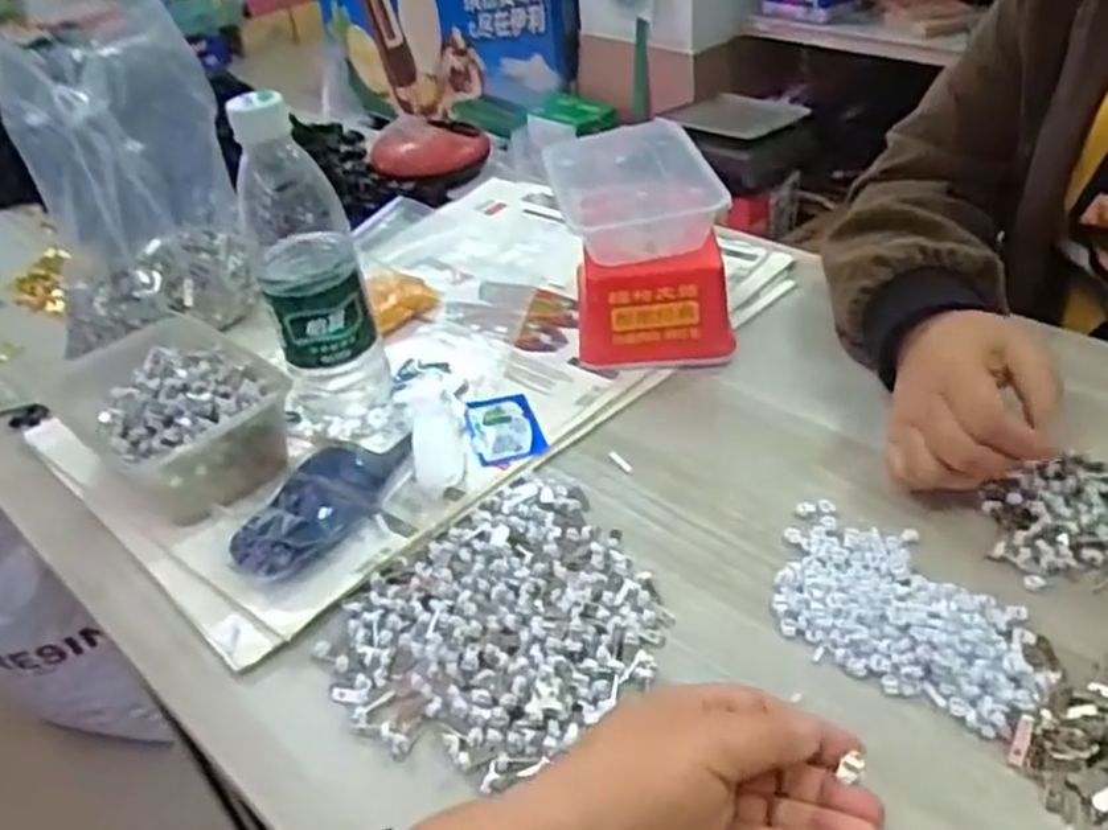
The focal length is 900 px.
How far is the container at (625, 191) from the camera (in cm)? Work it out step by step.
Edges: (562, 213), (718, 176)
True size ≈ 11.9 cm
Size in the image = sqrt((718 - 562)^2 + (213 - 176)^2) = 160 px
Distance from the camera = focal length * true size / size in the image = 900 * 11.9 / 160 = 66.9 cm
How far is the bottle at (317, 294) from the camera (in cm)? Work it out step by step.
Edges: (255, 90), (366, 448)
True size ≈ 23.4 cm
Size in the image = sqrt((366 - 255)^2 + (448 - 90)^2) = 375 px
Distance from the camera = focal length * true size / size in the image = 900 * 23.4 / 375 = 56.2 cm
